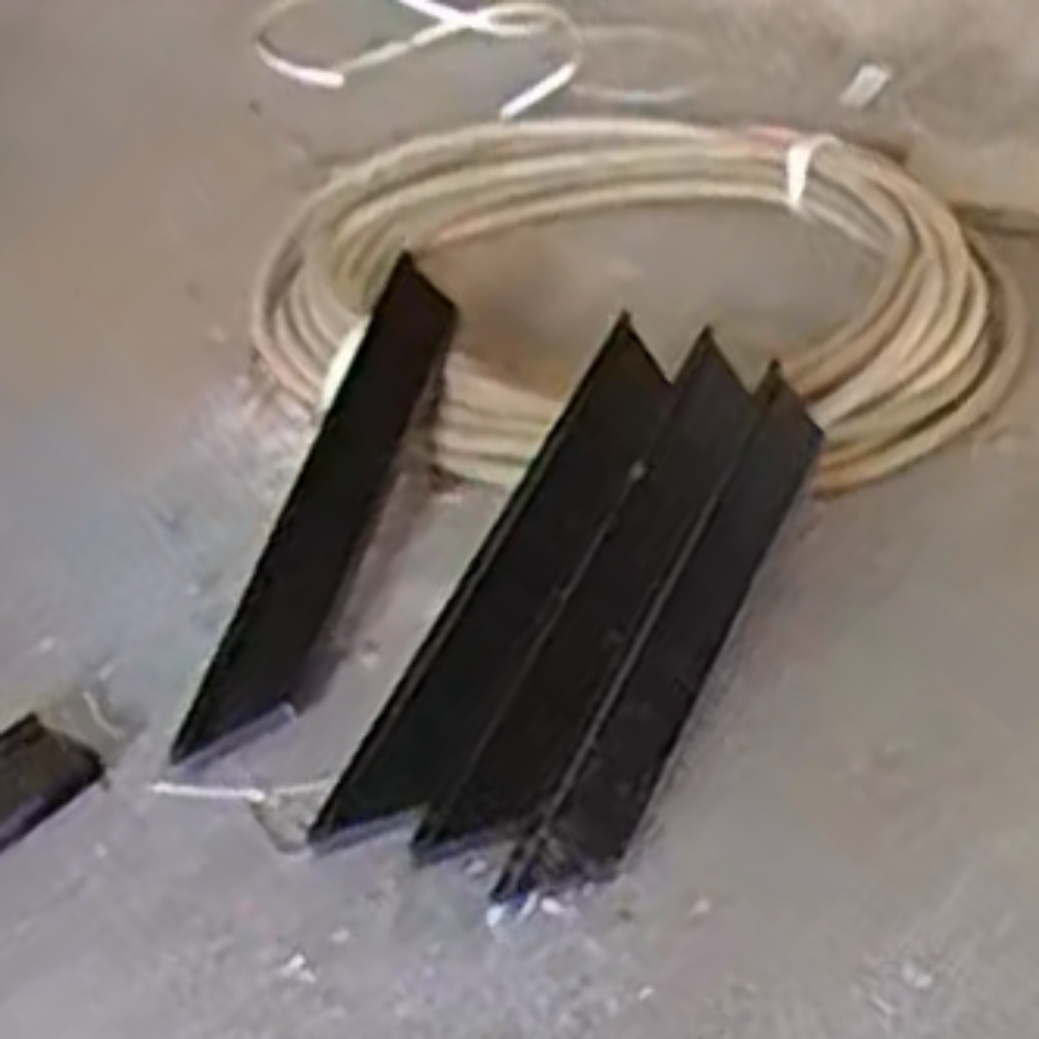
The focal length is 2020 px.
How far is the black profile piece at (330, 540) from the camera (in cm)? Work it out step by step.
Opposite edges: (427, 274), (200, 763)
True span ≈ 28.2 cm
Span in pixels = √((427 − 200)² + (763 − 274)²) = 539 px
Distance = focal length × true span ÷ span in pixels = 2020 × 28.2 ÷ 539 = 105.7 cm
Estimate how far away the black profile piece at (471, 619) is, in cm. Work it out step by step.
Opposite edges: (644, 345), (342, 843)
True span ≈ 28.8 cm
Span in pixels = √((644 − 342)² + (843 − 345)²) = 582 px
Distance = focal length × true span ÷ span in pixels = 2020 × 28.8 ÷ 582 = 100.0 cm
